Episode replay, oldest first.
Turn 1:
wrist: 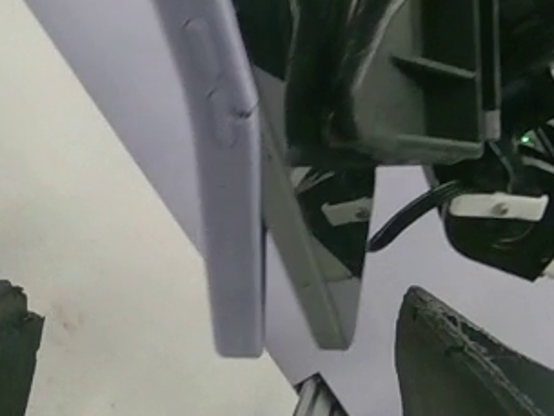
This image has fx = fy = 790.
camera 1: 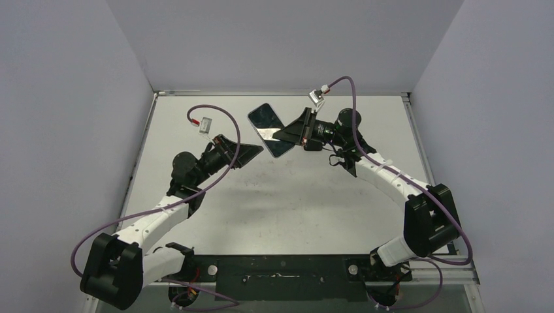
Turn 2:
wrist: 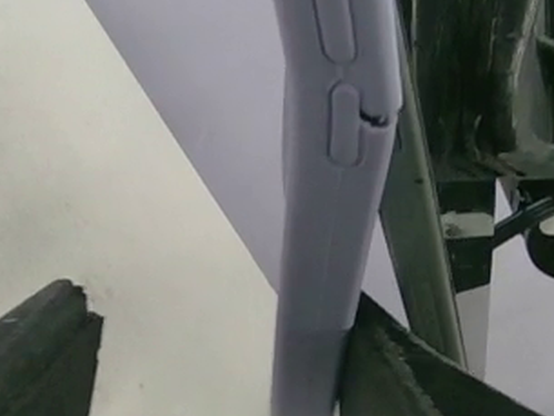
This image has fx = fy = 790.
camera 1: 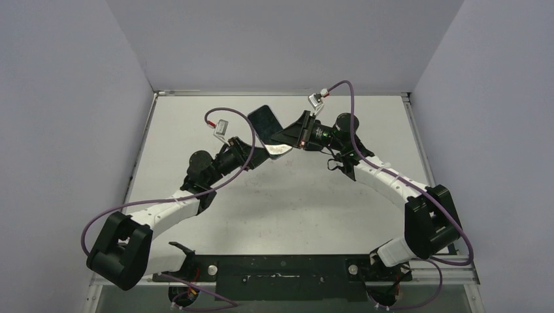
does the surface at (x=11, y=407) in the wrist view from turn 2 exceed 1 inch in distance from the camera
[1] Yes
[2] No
1
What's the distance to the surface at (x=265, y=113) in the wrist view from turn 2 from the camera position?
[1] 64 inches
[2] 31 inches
2
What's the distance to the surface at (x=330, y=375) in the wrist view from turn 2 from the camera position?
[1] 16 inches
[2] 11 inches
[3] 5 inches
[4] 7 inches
3
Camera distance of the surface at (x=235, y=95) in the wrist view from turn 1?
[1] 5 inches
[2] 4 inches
1
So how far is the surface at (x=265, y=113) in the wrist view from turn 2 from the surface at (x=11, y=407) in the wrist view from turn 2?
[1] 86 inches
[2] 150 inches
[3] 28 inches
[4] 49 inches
3
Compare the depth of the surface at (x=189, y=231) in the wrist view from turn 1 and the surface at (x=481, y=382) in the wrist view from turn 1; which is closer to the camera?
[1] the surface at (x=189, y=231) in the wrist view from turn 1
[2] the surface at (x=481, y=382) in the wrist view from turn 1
2
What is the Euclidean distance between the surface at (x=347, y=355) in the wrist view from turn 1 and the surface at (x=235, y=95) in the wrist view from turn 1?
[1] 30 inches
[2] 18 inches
1
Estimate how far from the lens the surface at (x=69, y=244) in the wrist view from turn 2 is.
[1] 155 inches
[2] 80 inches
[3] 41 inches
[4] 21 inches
4
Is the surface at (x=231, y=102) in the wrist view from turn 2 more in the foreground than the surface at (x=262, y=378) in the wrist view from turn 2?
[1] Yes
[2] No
2
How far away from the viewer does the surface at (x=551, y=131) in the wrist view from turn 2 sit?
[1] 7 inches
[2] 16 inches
1
